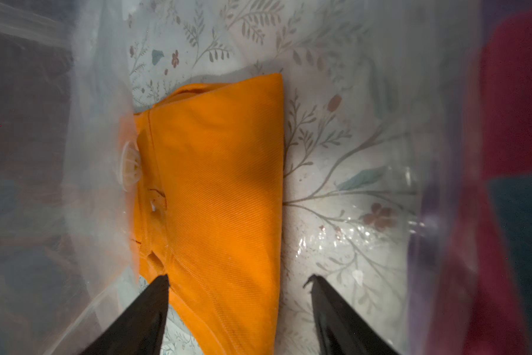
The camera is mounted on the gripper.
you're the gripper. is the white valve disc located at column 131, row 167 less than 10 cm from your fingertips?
no
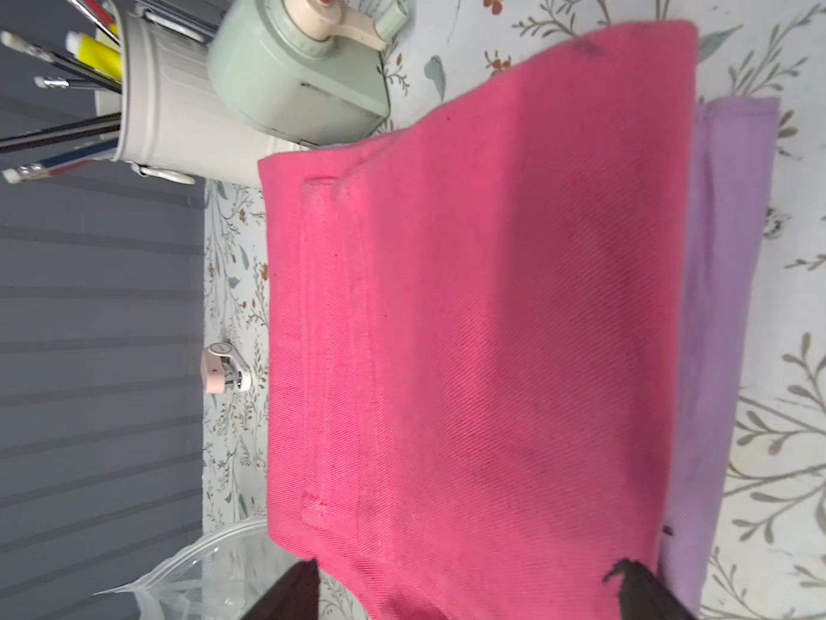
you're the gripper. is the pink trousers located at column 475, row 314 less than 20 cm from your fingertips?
yes
